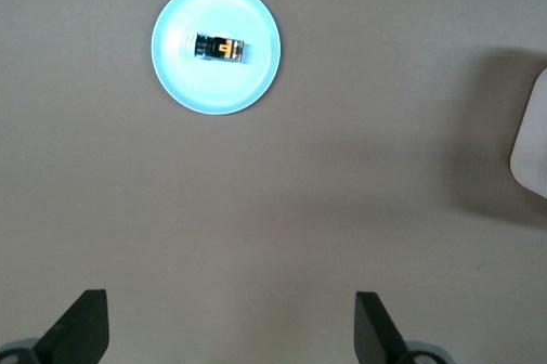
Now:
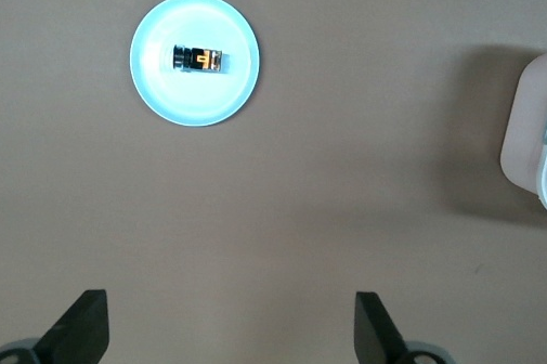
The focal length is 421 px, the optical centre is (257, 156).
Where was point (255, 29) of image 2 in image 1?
[277, 21]
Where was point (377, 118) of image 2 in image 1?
[392, 115]
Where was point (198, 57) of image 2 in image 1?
[220, 46]
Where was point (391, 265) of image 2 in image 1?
[397, 259]
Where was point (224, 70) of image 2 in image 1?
[245, 60]
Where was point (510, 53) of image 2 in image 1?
[528, 57]
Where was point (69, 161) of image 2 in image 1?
[86, 143]
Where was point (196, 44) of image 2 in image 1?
[218, 33]
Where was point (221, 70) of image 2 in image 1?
[242, 60]
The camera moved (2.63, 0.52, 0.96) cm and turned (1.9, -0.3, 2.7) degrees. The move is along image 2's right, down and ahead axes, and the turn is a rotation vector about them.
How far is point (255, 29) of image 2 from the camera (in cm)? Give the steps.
Same point in image 1: (277, 21)
Lens distortion: small
Without the rotation = (277, 21) rotated by (-1.9, 0.3, -2.7) degrees = (273, 35)
Disparity in x = 273 - 255 = 18 px
Pixels from centre = 273 - 257 = 16 px
Depth = (focal length * move right - pixels from centre * move ahead) / disparity = (421 * 2.63 - 16 * 0.96) / 18 = (1107.23 - 15.36) / 18 = 1091.87 / 18 = 60.7 cm
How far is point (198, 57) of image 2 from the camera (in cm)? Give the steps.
Same point in image 1: (220, 46)
Lens distortion: small
Without the rotation = (220, 46) rotated by (-1.9, 0.3, -2.7) degrees = (218, 63)
Disparity in x = 218 - 198 = 20 px
Pixels from centre = 218 - 257 = -39 px
Depth = (focal length * move right - pixels from centre * move ahead) / disparity = (421 * 2.63 - (-39) * 0.96) / 20 = (1107.23 - (-37.44)) / 20 = 1144.67 / 20 = 57.2 cm
